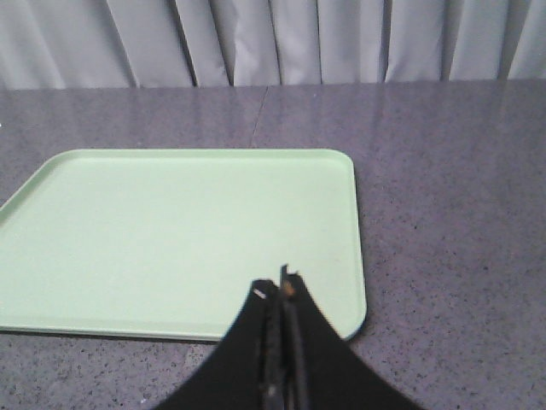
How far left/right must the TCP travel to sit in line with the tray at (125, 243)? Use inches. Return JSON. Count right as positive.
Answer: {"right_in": -5.7}
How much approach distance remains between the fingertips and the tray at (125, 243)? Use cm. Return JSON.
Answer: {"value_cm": 26.5}
